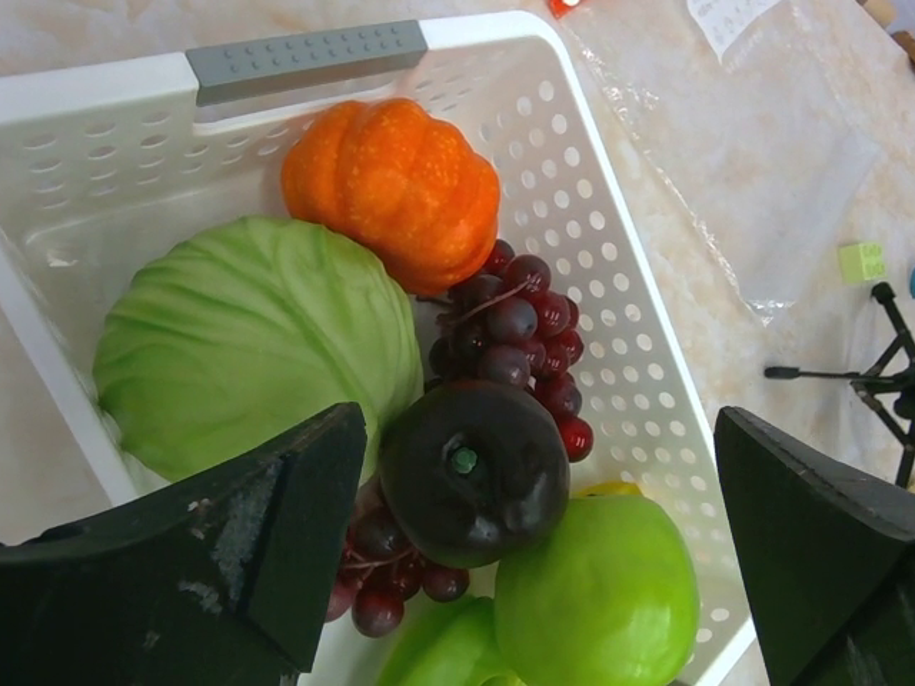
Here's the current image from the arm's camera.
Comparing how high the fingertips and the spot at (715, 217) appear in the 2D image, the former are lower.
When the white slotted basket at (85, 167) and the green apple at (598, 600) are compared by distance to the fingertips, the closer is the green apple.
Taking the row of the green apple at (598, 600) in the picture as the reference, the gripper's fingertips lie above it.
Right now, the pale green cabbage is 3.4 in from the gripper tips.
